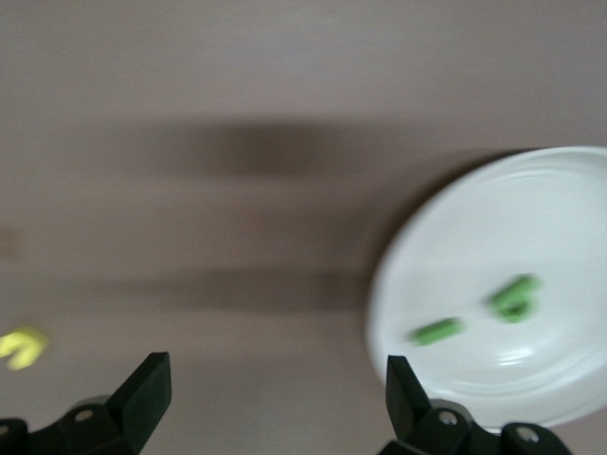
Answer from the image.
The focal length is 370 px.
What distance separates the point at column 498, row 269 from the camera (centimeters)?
23.4 centimeters
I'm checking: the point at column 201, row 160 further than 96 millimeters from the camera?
Yes
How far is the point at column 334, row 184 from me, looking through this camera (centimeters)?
21.8 centimeters
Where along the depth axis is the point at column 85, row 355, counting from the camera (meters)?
0.257 meters
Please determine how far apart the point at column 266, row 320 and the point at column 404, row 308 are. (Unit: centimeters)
9.2 centimeters
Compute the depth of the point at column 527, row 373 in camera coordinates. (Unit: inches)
10.2 inches
